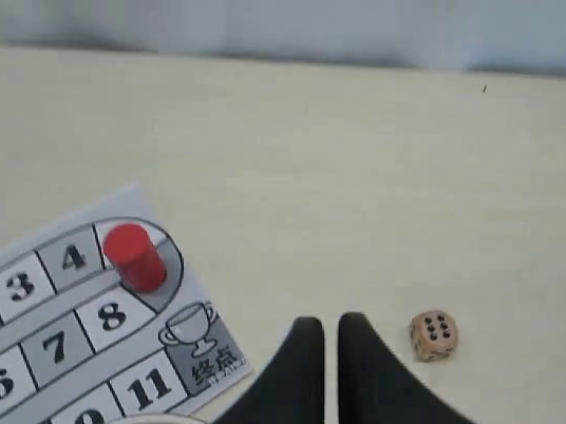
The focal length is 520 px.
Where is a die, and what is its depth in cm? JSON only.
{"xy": [433, 331], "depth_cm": 39.1}
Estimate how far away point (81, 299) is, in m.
0.430
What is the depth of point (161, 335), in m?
0.416
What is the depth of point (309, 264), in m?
0.445
